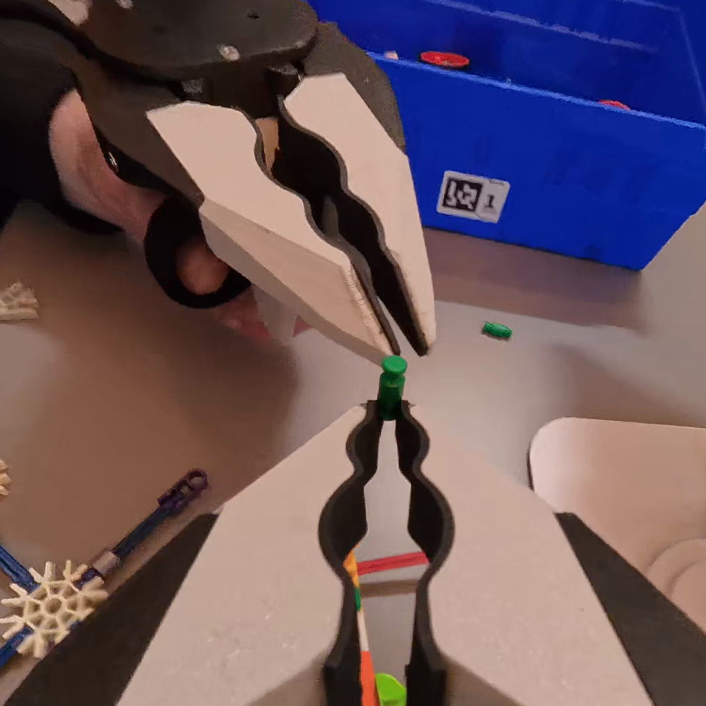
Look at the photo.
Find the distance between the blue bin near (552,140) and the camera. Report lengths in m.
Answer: 0.326 meters
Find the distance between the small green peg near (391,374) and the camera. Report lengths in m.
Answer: 0.134 meters
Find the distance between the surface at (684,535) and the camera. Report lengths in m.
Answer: 0.263 meters
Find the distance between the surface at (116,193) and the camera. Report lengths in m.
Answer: 0.248 meters
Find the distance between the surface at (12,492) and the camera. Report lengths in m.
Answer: 0.254 meters
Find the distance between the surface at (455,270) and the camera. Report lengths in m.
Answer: 0.373 meters
